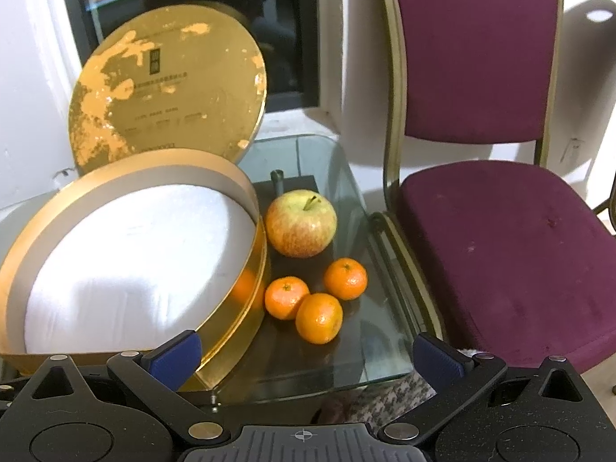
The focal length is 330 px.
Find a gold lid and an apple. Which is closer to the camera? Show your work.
Gold lid: at (180, 75), depth ≈ 44.7 cm
Apple: at (301, 220), depth ≈ 34.6 cm
Depths: 34.6 < 44.7
Closer to the camera: apple
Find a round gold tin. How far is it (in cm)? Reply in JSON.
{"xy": [227, 333], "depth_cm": 27.9}
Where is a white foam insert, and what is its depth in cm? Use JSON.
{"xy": [143, 270], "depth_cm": 37.2}
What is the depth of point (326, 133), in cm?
62.4
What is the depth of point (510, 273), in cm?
36.4
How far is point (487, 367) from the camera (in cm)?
7.9
